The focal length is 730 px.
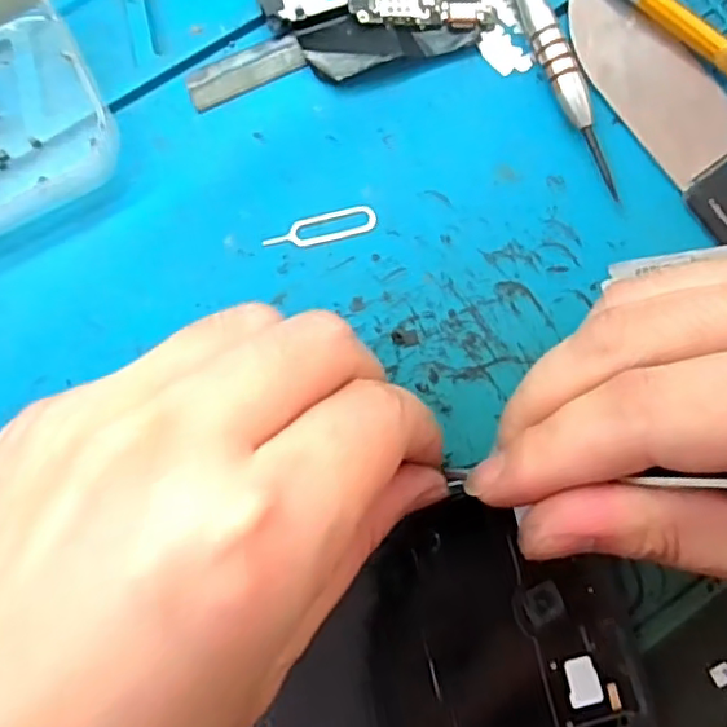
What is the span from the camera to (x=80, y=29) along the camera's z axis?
0.215 m

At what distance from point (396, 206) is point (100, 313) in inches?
3.55

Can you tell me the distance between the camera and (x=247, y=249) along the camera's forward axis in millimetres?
214

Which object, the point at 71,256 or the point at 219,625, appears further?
the point at 71,256

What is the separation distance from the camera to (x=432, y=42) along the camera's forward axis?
21.0 centimetres

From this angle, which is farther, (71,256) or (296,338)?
(71,256)

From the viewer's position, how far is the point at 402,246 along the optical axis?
211 millimetres

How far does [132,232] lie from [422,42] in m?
0.103

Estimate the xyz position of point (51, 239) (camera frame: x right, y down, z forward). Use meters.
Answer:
(-0.089, -0.037, 0.217)

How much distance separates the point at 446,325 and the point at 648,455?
0.252 ft

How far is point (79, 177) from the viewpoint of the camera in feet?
0.707

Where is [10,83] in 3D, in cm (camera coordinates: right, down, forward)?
(-10.4, -8.3, 21.6)

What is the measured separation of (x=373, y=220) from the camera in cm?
21.2

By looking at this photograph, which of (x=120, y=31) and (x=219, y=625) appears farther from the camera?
(x=120, y=31)

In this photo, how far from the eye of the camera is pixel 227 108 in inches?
8.54

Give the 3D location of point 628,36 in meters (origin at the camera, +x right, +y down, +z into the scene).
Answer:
(0.081, -0.100, 0.208)

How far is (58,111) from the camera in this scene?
21.6 centimetres

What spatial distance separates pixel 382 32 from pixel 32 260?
121mm

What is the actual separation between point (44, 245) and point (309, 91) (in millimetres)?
89

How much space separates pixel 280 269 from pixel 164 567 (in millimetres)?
107

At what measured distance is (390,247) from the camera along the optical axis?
0.694 feet

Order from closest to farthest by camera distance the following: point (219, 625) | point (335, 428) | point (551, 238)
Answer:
point (219, 625)
point (335, 428)
point (551, 238)

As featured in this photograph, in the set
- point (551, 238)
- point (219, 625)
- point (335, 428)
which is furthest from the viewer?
point (551, 238)
